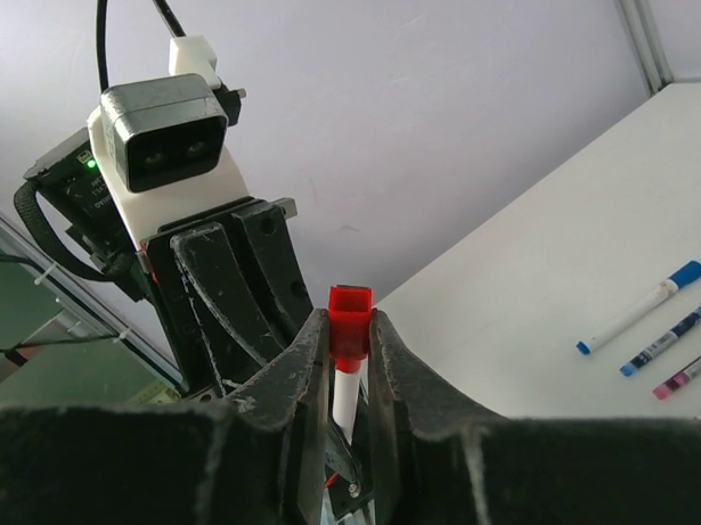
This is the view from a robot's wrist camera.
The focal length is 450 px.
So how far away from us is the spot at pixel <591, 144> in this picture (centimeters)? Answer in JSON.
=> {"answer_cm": 74.8}
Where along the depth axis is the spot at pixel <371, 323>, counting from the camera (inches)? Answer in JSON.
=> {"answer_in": 5.1}
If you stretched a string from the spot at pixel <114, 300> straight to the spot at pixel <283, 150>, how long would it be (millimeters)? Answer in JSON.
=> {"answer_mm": 373}
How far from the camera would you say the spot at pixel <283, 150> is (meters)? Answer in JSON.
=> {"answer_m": 0.730}
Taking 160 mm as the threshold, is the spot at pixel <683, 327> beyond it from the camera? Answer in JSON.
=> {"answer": true}
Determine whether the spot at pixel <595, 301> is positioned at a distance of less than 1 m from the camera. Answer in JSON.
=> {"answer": true}
